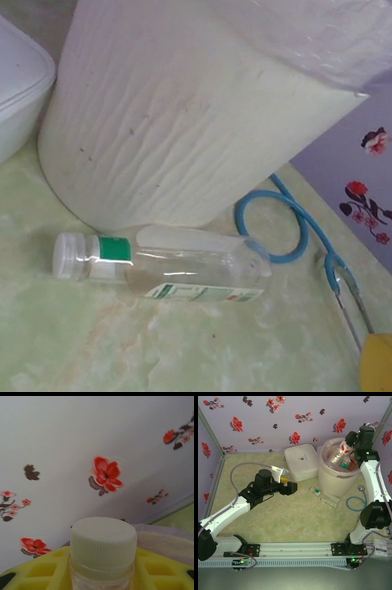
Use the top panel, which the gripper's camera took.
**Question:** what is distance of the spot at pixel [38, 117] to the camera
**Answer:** I'd estimate 39.2 centimetres.

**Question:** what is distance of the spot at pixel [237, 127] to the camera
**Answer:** I'd estimate 28.2 centimetres.

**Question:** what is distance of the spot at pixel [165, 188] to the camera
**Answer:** I'd estimate 34.0 centimetres.

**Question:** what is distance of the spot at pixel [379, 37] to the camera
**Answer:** I'd estimate 22.9 centimetres.

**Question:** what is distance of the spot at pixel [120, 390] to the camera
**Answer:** I'd estimate 32.9 centimetres.

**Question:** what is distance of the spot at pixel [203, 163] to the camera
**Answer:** I'd estimate 31.5 centimetres.

